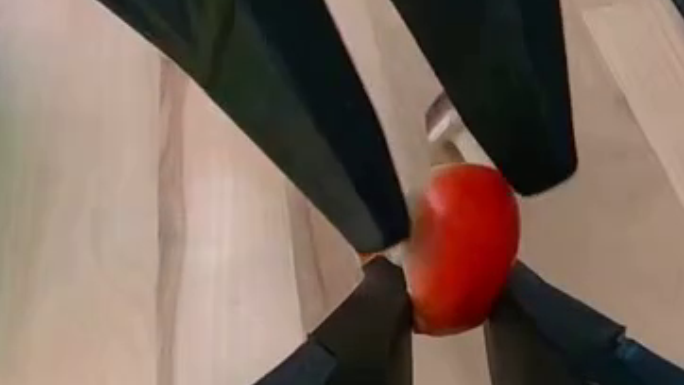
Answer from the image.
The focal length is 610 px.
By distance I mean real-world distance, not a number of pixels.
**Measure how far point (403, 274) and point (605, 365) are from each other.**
~1.5in

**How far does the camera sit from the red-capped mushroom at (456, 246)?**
~3.4in

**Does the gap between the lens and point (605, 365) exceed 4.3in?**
No

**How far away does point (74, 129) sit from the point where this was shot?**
~10.1in

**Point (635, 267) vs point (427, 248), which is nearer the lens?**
Point (427, 248)

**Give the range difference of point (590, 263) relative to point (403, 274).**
~4.1in

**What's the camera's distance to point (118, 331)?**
~8.1in

